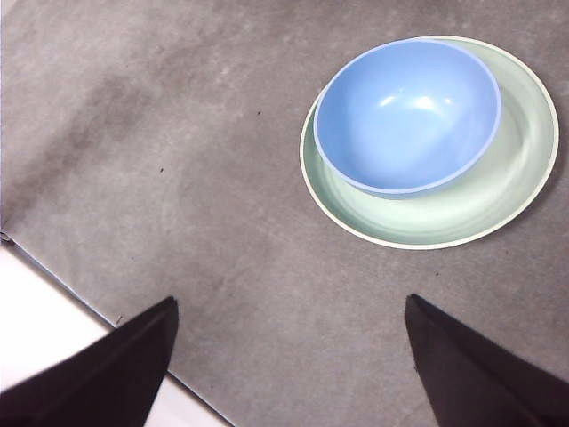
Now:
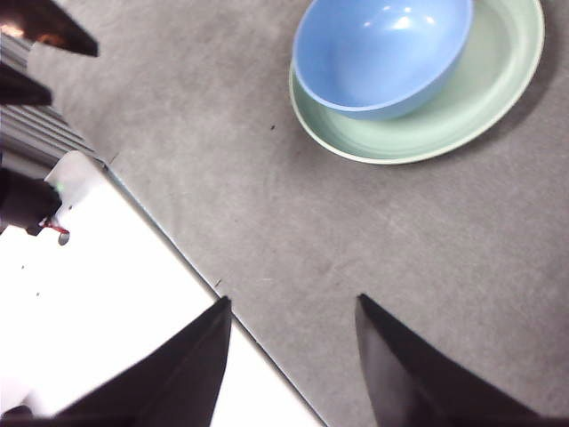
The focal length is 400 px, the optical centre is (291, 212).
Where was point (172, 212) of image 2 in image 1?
[69, 261]
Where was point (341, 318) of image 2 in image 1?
[236, 324]
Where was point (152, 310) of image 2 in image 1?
[53, 361]
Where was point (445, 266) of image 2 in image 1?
[315, 260]
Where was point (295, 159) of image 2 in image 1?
[184, 194]
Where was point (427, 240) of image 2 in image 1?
[299, 242]
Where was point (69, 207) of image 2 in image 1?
out of view
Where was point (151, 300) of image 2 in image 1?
[52, 350]
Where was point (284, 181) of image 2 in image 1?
[175, 215]
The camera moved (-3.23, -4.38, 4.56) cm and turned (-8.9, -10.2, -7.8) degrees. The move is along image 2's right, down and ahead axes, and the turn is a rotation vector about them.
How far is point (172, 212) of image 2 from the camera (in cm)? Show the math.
Same point in image 1: (69, 261)
Lens distortion: small
Without the rotation = (69, 261) rotated by (8.9, 10.2, 7.8) degrees = (155, 174)
Disparity in y = 174 - 212 = -38 px
Pixels from centre = 174 - 212 = -38 px
Depth = (focal length · move down - pixels from centre · move ahead) / disparity = (400 · (-4.38) - (-38) · 4.56) / (-38) = (-1752 - (-173.28)) / (-38) = -1578.72 / (-38) = 41.5 cm
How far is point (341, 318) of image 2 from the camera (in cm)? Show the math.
Same point in image 1: (236, 324)
Lens distortion: small
Without the rotation = (236, 324) rotated by (8.9, 10.2, 7.8) degrees = (298, 255)
Disparity in y = 255 - 318 = -63 px
Pixels from centre = 255 - 212 = 43 px
Depth = (focal length · move down - pixels from centre · move ahead) / disparity = (400 · (-4.38) - 43 · 4.56) / (-63) = (-1752 - 196.08) / (-63) = -1948.08 / (-63) = 30.9 cm
